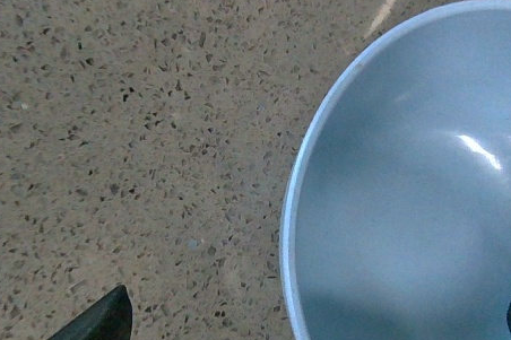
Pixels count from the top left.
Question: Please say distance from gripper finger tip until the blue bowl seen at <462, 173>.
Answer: 9.8 centimeters

